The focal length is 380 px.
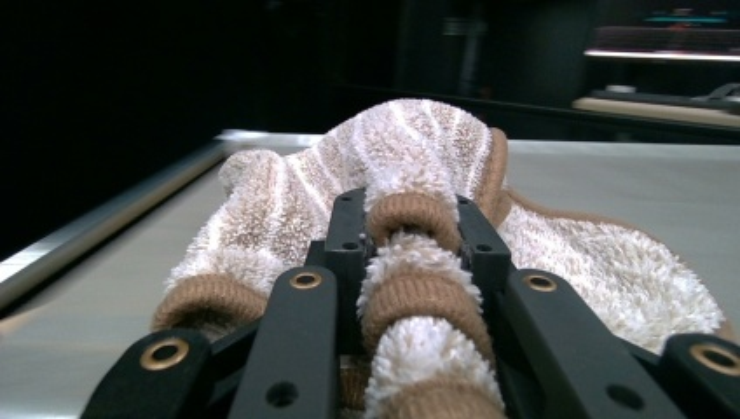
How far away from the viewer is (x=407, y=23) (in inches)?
54.70

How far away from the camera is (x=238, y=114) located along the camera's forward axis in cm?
134.8

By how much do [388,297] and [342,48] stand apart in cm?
155.7

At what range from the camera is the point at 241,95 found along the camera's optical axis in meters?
1.34

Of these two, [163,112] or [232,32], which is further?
[232,32]

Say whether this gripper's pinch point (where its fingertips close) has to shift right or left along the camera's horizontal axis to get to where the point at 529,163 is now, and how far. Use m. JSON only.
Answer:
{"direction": "right", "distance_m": 0.113}

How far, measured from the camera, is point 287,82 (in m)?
1.48

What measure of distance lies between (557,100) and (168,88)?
4.690ft

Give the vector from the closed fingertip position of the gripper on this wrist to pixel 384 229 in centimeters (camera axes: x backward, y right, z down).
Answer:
(2.7, -0.5, -0.2)

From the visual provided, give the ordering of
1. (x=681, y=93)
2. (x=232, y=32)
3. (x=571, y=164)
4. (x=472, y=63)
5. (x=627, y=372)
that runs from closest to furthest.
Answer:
(x=627, y=372) < (x=571, y=164) < (x=232, y=32) < (x=681, y=93) < (x=472, y=63)

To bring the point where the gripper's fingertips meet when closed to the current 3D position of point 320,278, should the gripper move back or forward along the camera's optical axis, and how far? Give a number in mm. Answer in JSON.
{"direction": "back", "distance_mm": 38}

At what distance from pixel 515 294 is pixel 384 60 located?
1.48m

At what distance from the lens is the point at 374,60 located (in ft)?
4.76

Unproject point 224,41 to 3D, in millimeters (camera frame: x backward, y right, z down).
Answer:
(-1229, -472, -548)

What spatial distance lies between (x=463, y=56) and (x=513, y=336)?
209.2cm

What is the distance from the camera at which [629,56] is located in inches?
53.46

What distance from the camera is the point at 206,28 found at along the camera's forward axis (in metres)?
1.16

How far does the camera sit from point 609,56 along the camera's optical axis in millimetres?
1381

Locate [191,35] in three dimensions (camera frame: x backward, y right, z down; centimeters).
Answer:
(-112.1, -53.0, -51.7)

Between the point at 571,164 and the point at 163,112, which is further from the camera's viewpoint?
the point at 163,112

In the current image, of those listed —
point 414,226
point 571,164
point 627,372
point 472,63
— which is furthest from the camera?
point 472,63

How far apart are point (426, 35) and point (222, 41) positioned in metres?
0.75

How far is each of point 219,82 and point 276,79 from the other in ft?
0.88

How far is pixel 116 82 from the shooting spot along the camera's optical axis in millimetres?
972

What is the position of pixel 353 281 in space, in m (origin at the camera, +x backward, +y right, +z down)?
(-0.080, -0.003, 0.015)

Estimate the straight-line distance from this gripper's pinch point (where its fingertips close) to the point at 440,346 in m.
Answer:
0.06
